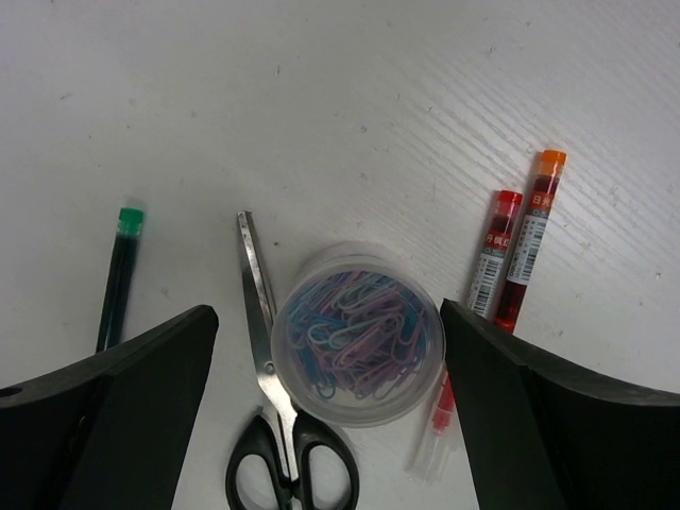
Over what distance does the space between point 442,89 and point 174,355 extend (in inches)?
5.74

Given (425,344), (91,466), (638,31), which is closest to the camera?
(91,466)

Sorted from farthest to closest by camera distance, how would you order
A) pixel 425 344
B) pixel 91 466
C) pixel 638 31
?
pixel 638 31
pixel 425 344
pixel 91 466

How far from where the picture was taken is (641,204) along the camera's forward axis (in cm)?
18.3

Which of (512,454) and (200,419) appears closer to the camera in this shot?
(512,454)

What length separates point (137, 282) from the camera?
0.190 metres

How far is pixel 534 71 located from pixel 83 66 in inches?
7.52

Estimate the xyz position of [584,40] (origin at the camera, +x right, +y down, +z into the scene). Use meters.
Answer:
(0.102, -0.091, 0.174)

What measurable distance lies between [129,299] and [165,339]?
97mm

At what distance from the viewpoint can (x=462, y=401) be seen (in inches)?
4.85

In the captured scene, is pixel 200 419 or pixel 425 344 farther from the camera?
pixel 200 419

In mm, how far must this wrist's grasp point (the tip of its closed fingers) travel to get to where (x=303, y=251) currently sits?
46

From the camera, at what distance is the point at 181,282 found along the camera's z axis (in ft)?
0.623

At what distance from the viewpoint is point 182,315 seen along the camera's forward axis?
0.430ft

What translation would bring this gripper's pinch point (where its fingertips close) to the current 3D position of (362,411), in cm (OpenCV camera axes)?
(1.3, 3.6, 0.1)

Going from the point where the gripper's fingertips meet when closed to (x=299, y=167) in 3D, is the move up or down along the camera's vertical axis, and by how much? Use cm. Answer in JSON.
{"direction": "up", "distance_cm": 5.8}

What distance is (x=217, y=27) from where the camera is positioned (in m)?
0.174

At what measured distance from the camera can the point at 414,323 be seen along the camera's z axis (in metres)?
0.148

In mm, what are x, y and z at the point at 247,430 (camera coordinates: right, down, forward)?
(-45, 82, 199)

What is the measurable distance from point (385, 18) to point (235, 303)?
0.138 metres

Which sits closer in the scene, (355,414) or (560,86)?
(355,414)

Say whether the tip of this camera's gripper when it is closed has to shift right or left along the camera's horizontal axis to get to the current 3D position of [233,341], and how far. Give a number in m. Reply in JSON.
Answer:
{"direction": "left", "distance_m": 0.045}

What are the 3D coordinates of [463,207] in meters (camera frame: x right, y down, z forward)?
(0.053, -0.022, 0.184)

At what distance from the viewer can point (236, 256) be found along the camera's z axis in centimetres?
18.8

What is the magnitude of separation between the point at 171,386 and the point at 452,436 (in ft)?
0.467

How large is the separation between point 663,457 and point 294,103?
0.167 m

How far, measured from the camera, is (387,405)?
0.491ft
